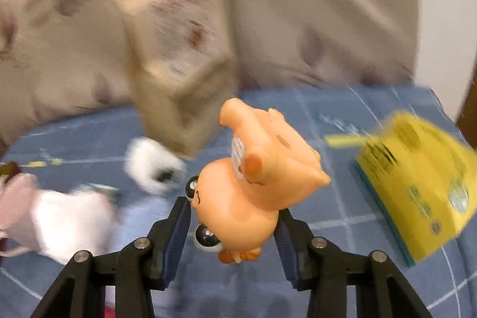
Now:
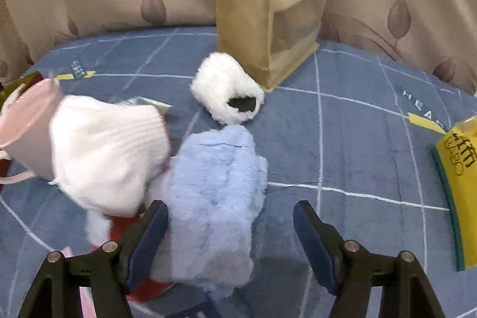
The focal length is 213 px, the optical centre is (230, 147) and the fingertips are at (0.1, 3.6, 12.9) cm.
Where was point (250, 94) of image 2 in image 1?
[166, 169]
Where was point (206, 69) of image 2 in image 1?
[132, 155]
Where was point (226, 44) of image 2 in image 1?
[150, 125]
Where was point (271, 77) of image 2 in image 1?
[187, 146]
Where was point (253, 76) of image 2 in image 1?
[175, 149]
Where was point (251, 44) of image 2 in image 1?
[165, 124]
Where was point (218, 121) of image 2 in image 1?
[149, 193]
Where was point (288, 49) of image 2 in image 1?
[198, 119]
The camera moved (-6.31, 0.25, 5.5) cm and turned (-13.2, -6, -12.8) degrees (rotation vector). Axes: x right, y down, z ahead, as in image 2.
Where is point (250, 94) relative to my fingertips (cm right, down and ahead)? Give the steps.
Match in image 1: (166, 169)
Lens distortion: small
With the camera's turn undone = (166, 169) rotated by (13.2, 6, 12.8) degrees = (191, 108)
Parallax in x = 191 - 250 = -59 px
Pixels from centre = 191 - 230 = -39 px
Depth = (focal length * move right - pixels from centre * move ahead) / parallax = (213 * (-6.31) - (-39) * 5.5) / (-59) = (-1344.03 - (-214.5)) / (-59) = -1129.53 / (-59) = 19.1 cm
Right of the camera = (x - centre x) * depth / focal length = (250 - 230) * 19.1 / 213 = 1.8 cm
Down from the camera = (y - centre y) * depth / focal length = (94 - 147) * 19.1 / 213 = -4.8 cm
From the fingertips = (right, down, depth) - fingertips = (1.8, -4.8, 19.1) - (0.1, 3.6, 12.9) = (1.7, -8.4, 6.2) cm
If I closed now, would that point be between the fingertips? no
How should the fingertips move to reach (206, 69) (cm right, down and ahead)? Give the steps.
Match in image 1: (132, 155)
Lens distortion: too large to triangulate
Estimated depth ≈ 19.2 cm
Right of the camera ≈ -2.2 cm
Down from the camera ≈ -7.3 cm
From the fingertips = (right, down, depth) - fingertips = (-2.2, -7.3, 19.2) - (0.1, 3.6, 12.9) = (-2.3, -10.9, 6.3) cm
If I closed now, would that point be between the fingertips? no
